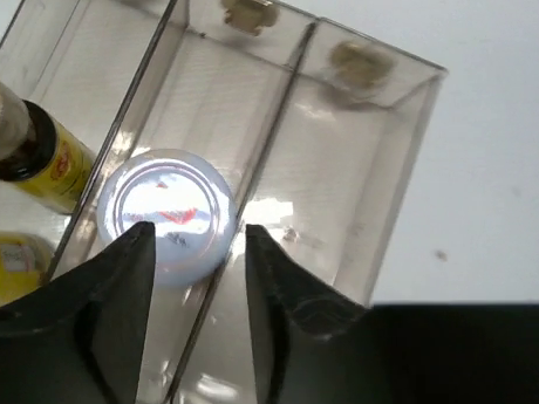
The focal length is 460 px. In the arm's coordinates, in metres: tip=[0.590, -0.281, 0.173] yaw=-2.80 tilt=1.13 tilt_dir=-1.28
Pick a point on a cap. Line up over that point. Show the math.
Cap: pixel (170, 189)
Where the gripper would land: (190, 249)
Error right in the image ≈ -0.009 m
Error up in the image ≈ 0.026 m
Image right, in the arm's axes = (cos(yaw), sin(yaw)) = (cos(-2.80), sin(-2.80)) = (-0.942, -0.335)
Image up, in the arm's axes = (-sin(yaw), cos(yaw)) = (0.335, -0.942)
Move = error right × image right + error up × image up = -0.009 × (-0.942, -0.335) + 0.026 × (0.335, -0.942) = (0.017, -0.021) m
Target = tip + move = (0.590, -0.281) + (0.017, -0.021) = (0.607, -0.302) m
Distance to move = √(0.017² + (-0.021)²) = 0.027 m
Lined up to begin with (within 0.02 m)? 0.027 ≥ 0.02, so no
